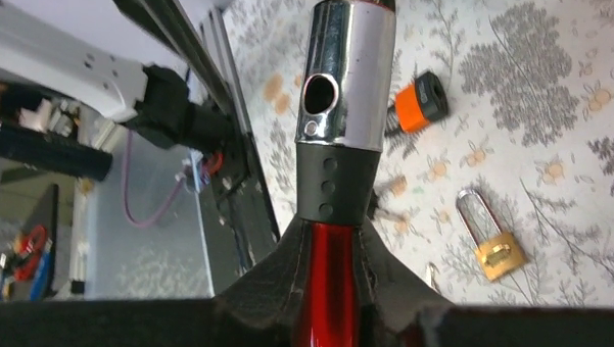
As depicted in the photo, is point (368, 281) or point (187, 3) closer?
point (368, 281)

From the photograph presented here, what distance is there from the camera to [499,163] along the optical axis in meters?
0.34

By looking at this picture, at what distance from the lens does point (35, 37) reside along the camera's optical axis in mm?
446

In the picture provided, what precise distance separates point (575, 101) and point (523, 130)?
0.04 m

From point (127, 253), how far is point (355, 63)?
0.75m

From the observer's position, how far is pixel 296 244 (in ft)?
0.36

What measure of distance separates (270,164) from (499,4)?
1.021 feet

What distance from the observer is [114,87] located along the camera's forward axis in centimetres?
50.7

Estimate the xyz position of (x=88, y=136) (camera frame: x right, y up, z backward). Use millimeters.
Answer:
(-550, 95, -1149)

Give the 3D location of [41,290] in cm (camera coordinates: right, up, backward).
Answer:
(-62.9, -27.7, -108.9)

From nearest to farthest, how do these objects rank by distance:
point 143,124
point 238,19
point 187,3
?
point 143,124, point 238,19, point 187,3

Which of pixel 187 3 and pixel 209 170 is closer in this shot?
pixel 209 170

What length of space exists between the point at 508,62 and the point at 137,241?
64.4 centimetres

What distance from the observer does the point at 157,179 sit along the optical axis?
2.551 ft

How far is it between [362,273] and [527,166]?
10.78 inches

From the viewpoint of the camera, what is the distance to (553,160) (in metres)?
0.31

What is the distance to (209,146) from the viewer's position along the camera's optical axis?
623mm

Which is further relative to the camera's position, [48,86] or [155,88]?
[155,88]

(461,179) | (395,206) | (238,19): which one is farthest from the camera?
(238,19)

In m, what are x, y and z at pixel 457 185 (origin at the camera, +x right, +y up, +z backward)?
(0.124, -0.010, -0.358)

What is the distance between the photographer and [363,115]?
117 millimetres

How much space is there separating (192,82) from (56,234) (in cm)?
70.7

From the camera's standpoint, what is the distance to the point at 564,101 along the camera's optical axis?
31.3cm
